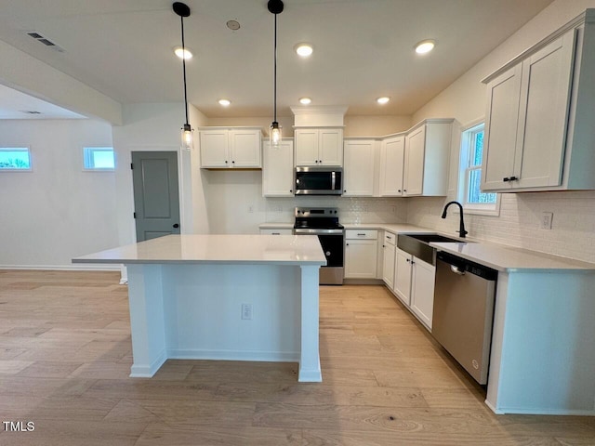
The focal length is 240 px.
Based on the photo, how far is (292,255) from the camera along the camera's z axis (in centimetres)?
165

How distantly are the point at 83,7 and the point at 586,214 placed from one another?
3.77 m

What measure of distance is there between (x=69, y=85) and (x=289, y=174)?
9.49ft

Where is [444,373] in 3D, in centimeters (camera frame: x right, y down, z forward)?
(113, 116, 186)

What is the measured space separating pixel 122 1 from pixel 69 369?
2.79 meters

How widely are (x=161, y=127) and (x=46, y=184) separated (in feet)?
8.79

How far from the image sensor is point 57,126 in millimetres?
4234

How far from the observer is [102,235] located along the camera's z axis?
173 inches

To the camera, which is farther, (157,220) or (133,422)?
(157,220)

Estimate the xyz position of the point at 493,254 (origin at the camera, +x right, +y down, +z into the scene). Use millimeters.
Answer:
(1409, 224, 1743)

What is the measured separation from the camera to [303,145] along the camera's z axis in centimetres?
373

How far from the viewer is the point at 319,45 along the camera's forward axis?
2217 millimetres

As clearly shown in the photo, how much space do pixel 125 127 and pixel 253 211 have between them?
2262 mm

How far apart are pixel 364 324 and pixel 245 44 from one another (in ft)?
9.84

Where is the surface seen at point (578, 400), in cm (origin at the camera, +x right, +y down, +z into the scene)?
(172, 109, 148)

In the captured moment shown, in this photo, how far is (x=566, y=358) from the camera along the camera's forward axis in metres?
1.45

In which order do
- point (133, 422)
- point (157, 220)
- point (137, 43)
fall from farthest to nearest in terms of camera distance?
point (157, 220) > point (137, 43) > point (133, 422)

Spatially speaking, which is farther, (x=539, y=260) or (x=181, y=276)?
(x=181, y=276)

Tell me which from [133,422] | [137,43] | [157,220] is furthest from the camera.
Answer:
[157,220]

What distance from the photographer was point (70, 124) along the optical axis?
4230mm

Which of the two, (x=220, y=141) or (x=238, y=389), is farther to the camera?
(x=220, y=141)

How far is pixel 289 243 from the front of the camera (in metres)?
2.11

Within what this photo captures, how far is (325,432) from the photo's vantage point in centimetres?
137
